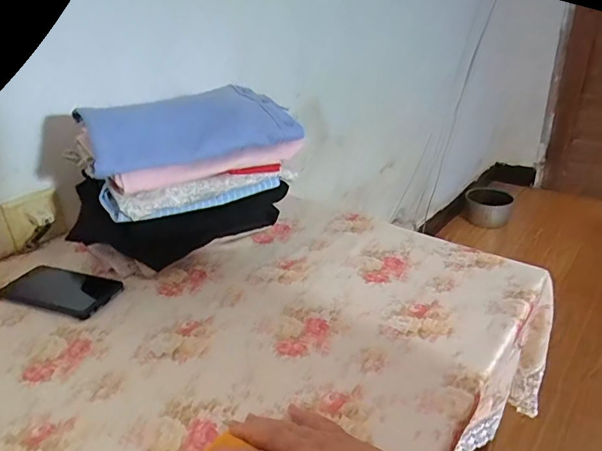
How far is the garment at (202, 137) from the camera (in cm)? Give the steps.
Edges: (90, 143), (288, 111)
True span ~ 29.5 cm
Apparent span = sqrt((288 - 90)**2 + (143 - 111)**2) = 201 px
Focal length ~ 460 px
Distance from the camera = focal length * true span / apparent span = 460 * 29.5 / 201 = 67.5 cm
